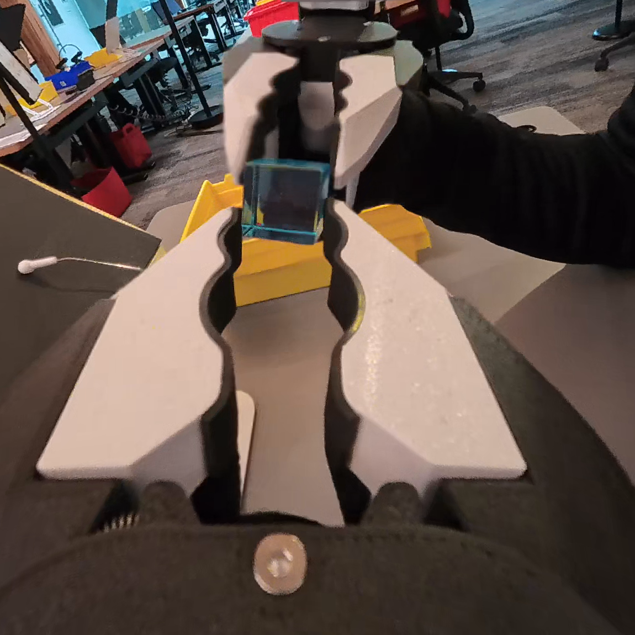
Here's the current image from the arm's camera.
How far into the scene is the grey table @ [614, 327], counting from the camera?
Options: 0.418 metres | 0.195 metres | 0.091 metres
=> 0.418 metres
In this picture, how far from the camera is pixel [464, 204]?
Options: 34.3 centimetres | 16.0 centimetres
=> 34.3 centimetres
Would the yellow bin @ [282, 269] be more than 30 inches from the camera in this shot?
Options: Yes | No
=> No
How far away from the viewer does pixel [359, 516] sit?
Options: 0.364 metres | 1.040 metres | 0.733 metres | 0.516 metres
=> 0.364 metres
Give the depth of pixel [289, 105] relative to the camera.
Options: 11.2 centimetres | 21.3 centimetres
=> 21.3 centimetres
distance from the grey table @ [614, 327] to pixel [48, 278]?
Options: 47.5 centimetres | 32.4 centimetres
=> 47.5 centimetres
